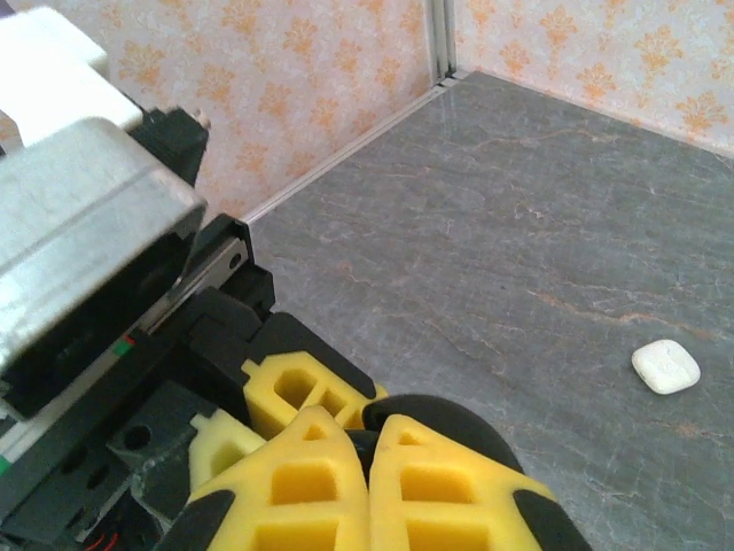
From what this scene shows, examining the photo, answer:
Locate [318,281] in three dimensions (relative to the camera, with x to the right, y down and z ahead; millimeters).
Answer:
(-66, 12, 556)

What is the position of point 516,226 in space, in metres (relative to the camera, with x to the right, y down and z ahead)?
(0.177, -0.055, 0.546)

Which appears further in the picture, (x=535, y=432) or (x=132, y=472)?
(x=535, y=432)

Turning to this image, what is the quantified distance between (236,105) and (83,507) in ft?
2.047

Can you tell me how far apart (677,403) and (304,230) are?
46.0cm

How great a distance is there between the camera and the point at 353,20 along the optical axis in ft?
2.246

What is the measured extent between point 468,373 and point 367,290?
0.155 m

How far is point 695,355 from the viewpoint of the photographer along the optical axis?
41.0 cm

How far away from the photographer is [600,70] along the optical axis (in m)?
0.621

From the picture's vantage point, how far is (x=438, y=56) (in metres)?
0.814

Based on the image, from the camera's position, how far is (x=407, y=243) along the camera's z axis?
56.5 centimetres

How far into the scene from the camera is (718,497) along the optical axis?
1.120 ft

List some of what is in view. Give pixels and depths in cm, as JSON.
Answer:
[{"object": "small white case", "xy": [665, 367], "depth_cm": 39.0}]

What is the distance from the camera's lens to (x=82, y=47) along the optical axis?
0.089 meters

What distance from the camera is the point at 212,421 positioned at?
0.111 m

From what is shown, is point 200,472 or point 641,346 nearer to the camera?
point 200,472

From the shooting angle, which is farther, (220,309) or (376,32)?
(376,32)

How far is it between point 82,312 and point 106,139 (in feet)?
0.093
